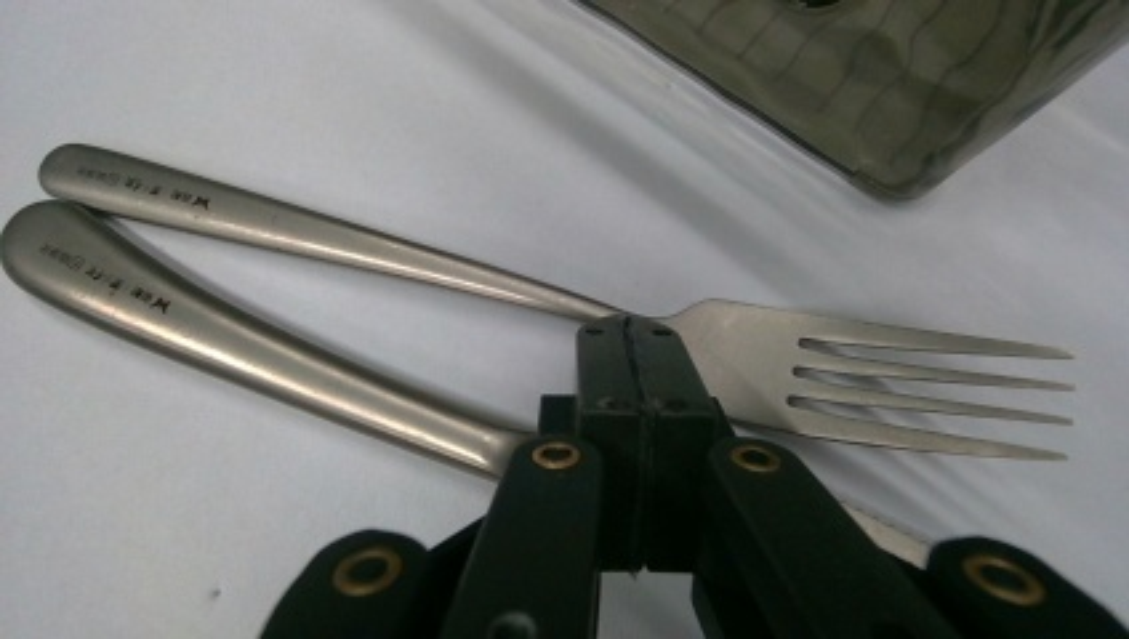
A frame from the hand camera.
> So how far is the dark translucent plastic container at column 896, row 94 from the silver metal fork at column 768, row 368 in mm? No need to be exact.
Close to 53 millimetres.
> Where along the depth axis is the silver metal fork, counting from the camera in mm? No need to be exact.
The depth is 107 millimetres.
